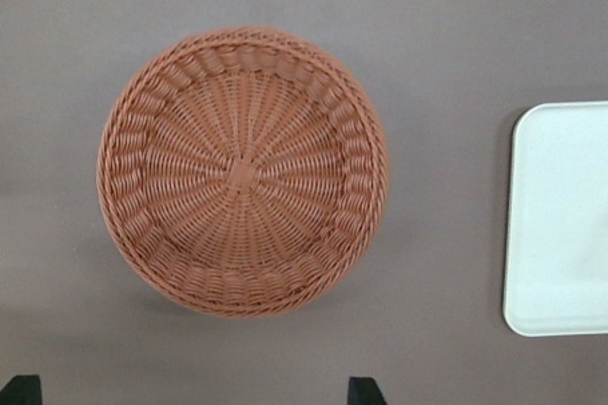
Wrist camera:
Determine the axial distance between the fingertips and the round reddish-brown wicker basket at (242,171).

approx. 0.410 m

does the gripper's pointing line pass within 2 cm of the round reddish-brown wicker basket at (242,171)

no

